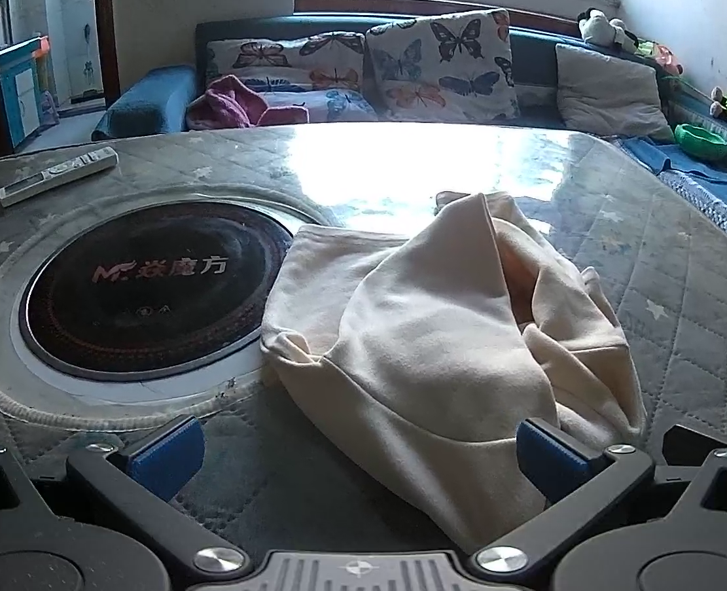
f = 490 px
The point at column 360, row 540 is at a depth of 197 mm.
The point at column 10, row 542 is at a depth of 54 mm.
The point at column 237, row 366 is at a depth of 282 mm.
